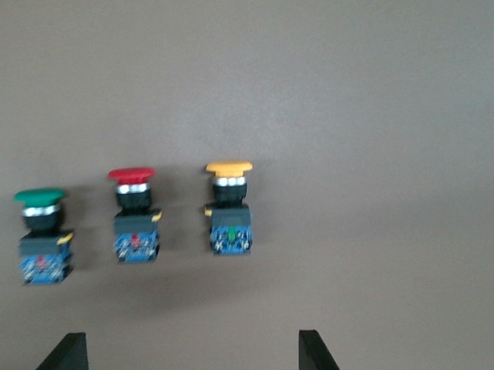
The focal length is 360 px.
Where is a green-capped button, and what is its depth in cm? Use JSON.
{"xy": [43, 196], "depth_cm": 29.5}
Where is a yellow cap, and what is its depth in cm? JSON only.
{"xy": [236, 168], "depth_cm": 30.1}
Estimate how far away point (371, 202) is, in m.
0.34
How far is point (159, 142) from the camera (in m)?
0.32
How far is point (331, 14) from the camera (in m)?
0.31
